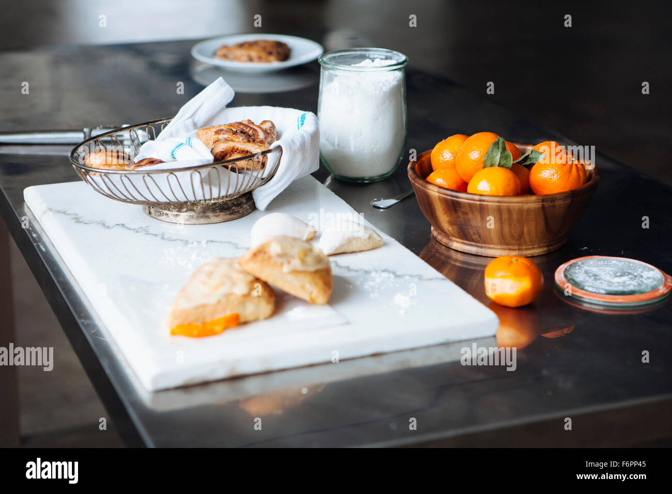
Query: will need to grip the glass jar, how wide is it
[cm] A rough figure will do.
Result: 10 centimetres
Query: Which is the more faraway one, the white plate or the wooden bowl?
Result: The white plate
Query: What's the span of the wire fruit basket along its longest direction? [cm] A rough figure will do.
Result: 21 centimetres
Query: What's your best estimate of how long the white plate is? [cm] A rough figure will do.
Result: 22 centimetres
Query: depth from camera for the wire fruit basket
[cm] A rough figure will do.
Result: 114 centimetres
